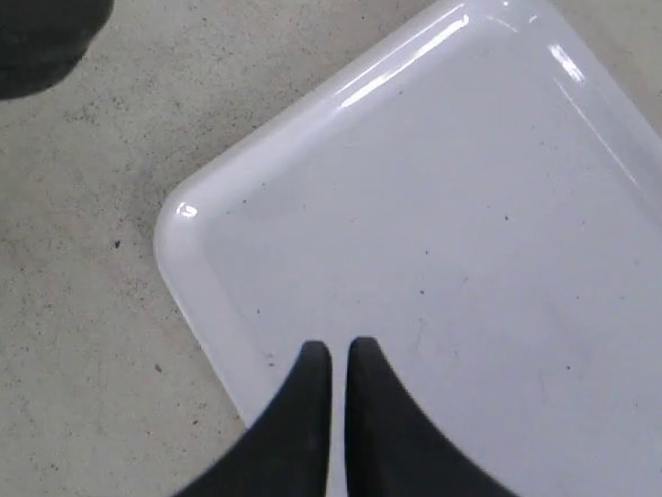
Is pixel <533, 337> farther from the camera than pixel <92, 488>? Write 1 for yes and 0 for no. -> 0
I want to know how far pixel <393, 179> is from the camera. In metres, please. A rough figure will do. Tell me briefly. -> Looking through the camera, pixel <393, 179> is about 0.23 m away.
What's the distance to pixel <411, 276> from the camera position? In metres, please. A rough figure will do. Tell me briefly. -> The photo places pixel <411, 276> at a depth of 0.23 m.
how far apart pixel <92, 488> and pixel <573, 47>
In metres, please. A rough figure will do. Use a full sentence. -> The segment joining pixel <92, 488> and pixel <573, 47> has a length of 0.28 m.
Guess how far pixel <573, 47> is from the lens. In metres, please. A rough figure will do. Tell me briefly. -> The range from the camera to pixel <573, 47> is 0.22 m.
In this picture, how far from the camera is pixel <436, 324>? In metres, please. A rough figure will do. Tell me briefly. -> Measured from the camera, pixel <436, 324> is 0.23 m away.
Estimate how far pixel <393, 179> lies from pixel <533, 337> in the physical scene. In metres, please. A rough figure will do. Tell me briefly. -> Between pixel <533, 337> and pixel <393, 179>, the distance is 0.08 m.
